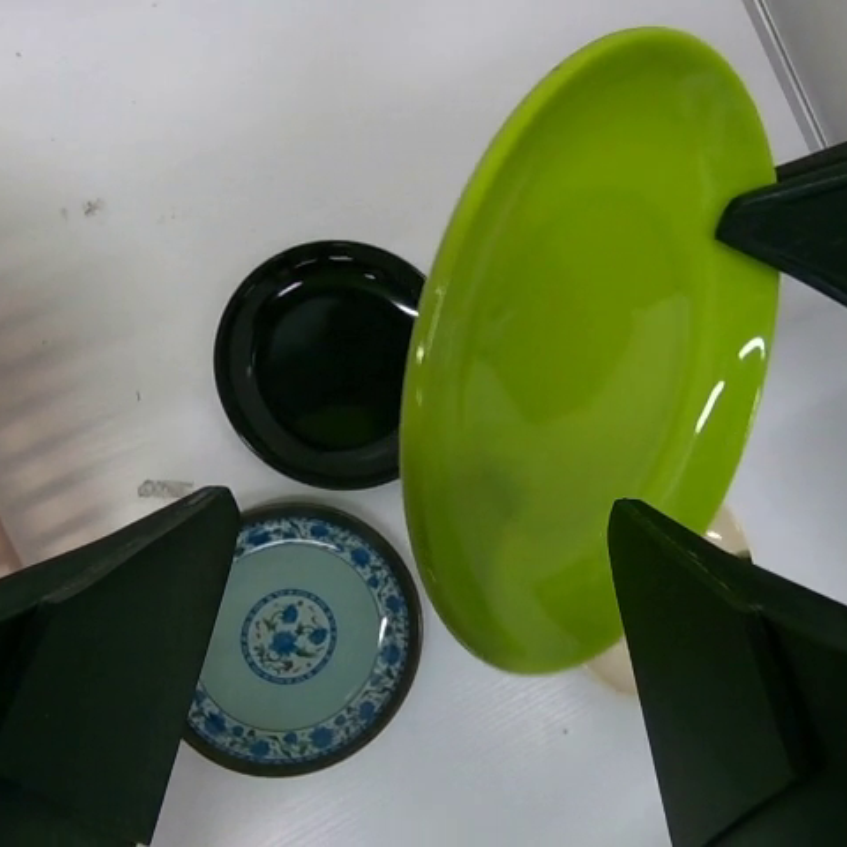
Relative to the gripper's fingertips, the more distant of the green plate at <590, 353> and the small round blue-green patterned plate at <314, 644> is the small round blue-green patterned plate.
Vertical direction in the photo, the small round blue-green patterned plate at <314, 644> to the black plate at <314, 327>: up.
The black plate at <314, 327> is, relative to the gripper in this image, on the left.
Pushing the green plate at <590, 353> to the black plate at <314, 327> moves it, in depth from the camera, farther
